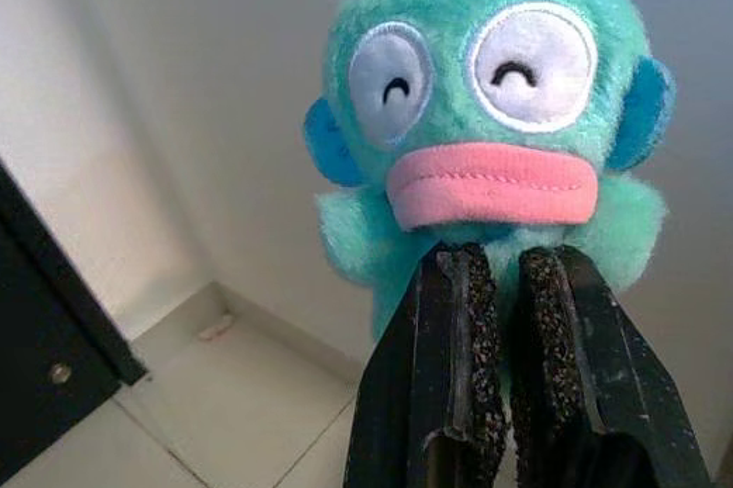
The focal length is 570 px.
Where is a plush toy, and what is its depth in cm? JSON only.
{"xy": [498, 92], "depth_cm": 9.7}
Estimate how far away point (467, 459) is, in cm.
6.5
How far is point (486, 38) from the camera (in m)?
0.098
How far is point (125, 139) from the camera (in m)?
0.889
